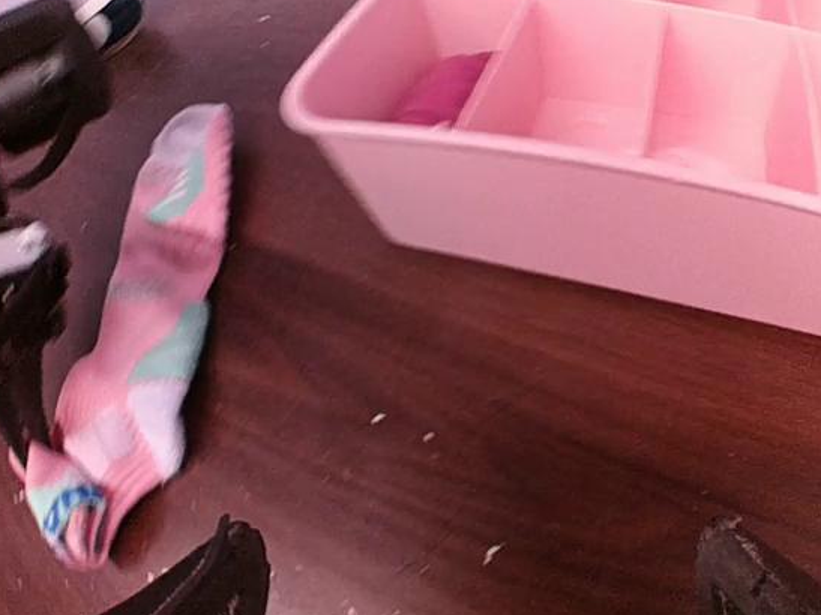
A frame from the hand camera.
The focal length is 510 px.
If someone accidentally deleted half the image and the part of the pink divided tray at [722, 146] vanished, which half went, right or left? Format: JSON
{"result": "right"}
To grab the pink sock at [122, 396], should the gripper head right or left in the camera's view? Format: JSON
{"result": "left"}
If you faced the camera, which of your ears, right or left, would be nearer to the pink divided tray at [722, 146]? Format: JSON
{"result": "left"}
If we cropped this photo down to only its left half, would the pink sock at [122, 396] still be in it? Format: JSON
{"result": "yes"}
